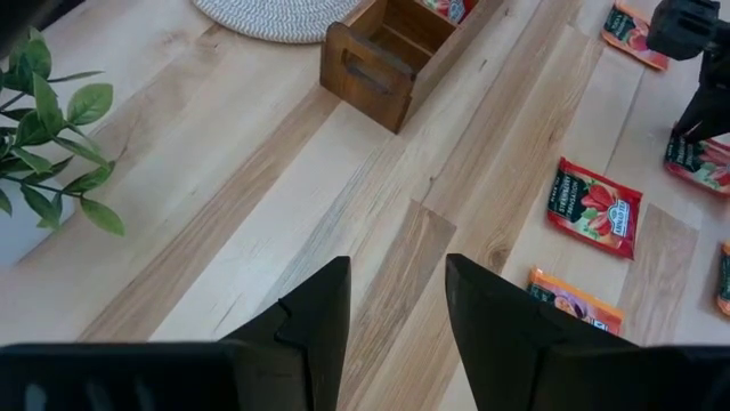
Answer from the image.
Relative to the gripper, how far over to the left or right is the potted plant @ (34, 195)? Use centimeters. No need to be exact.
Maybe 17cm to the left.

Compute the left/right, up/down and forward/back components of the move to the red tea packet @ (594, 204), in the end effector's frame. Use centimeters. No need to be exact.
Move 17cm to the right, 4cm down and 19cm forward.

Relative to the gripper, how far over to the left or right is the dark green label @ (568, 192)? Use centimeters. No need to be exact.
Maybe 15cm to the right.

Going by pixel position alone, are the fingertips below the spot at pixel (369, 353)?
No.

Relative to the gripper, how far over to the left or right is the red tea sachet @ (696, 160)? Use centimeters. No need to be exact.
Maybe 29cm to the right.

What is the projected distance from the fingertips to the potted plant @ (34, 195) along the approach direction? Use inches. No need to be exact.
Close to 3in.

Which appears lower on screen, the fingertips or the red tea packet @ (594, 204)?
The fingertips are lower in the frame.

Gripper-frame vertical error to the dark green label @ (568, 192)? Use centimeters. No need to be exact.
It's 3cm down in the gripper's frame.

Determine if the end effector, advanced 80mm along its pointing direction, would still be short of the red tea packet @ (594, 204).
yes

